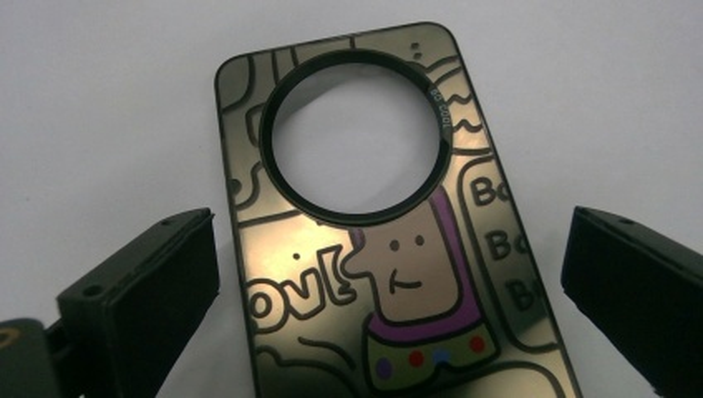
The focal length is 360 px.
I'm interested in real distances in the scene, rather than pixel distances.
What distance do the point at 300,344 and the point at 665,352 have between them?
0.07m

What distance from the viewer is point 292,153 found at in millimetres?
116

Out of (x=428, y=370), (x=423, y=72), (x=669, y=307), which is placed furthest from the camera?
(x=423, y=72)

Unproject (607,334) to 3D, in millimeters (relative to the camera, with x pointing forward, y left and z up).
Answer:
(73, -52, -28)

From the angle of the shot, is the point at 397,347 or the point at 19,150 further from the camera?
the point at 19,150

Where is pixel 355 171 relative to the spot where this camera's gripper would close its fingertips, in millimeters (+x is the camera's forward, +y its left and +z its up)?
(1, 8, 16)

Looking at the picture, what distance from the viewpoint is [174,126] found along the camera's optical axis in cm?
11.8

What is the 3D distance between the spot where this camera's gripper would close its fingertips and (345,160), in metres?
0.02

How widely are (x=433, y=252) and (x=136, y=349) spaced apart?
70 millimetres

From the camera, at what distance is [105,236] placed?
10.8 centimetres

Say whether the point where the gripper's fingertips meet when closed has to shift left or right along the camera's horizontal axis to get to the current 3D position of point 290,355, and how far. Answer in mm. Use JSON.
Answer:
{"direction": "left", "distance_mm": 25}

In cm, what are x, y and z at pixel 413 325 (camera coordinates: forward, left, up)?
(9.2, -1.6, -3.3)

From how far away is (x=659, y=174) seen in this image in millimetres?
115

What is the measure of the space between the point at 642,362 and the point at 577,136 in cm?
7.6

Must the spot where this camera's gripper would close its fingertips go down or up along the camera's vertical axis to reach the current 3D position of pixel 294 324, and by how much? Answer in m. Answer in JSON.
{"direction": "down", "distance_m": 0.025}

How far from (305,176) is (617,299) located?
0.275 feet

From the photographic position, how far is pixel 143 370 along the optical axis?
6.2 cm

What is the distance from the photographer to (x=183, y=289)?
2.88 inches

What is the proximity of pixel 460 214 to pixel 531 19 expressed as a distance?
8.4 centimetres

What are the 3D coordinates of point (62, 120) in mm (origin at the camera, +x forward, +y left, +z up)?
(118, 96, 26)

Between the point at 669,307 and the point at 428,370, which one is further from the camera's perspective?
the point at 428,370

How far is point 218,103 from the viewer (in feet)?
0.37

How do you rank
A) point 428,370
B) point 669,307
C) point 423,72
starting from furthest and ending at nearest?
point 423,72, point 428,370, point 669,307

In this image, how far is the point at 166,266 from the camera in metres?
0.07

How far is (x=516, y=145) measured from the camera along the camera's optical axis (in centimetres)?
11.7

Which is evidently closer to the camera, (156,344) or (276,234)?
(156,344)

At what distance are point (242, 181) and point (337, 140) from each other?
0.03 meters
